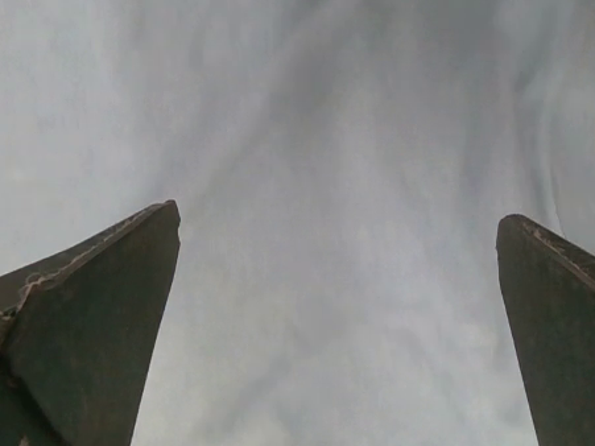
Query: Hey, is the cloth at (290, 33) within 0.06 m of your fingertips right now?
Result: nope
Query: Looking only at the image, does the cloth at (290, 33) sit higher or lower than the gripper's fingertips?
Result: higher
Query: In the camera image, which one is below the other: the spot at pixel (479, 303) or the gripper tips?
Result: the spot at pixel (479, 303)
